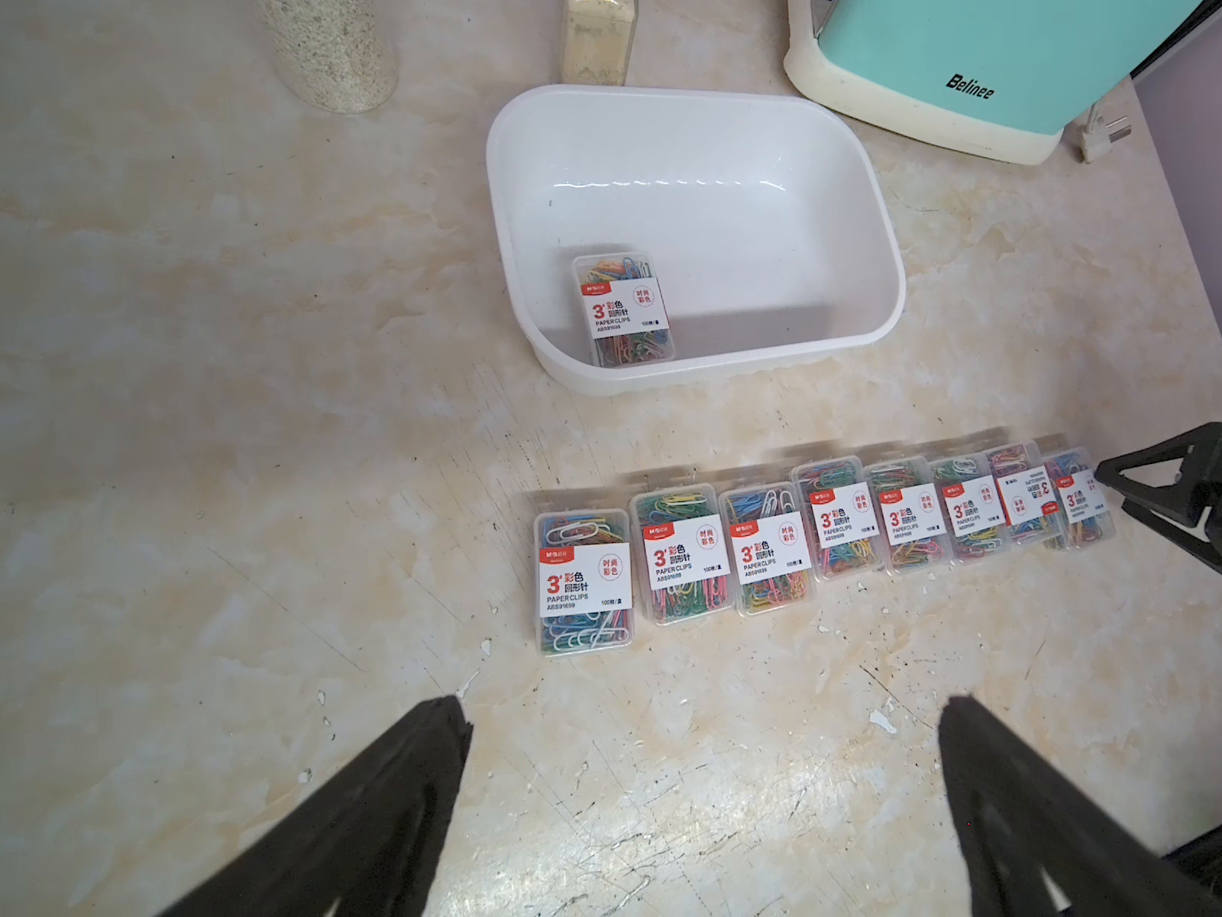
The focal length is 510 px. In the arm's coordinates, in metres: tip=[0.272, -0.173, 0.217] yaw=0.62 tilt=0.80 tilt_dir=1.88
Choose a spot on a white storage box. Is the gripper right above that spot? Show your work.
White storage box: pixel (745, 159)
Going straight down, the gripper lands at: (583, 650)
Error right in the image ≈ 0.098 m
Error up in the image ≈ 0.306 m
Image right, in the arm's axes = (cos(yaw), sin(yaw)) = (cos(0.62), sin(0.62)) = (0.814, 0.581)
Image up, in the arm's axes = (-sin(yaw), cos(yaw)) = (-0.581, 0.814)
Move = error right * image right + error up * image up = 0.098 * (0.814, 0.581) + 0.306 * (-0.581, 0.814) = (-0.098, 0.306) m
Target = tip + move = (0.272, -0.173) + (-0.098, 0.306) = (0.174, 0.133) m
Length of the move = sqrt((-0.098)^2 + 0.306^2) = 0.321 m
Lined up (within 0.02 m)? 0.321 >= 0.02, so no
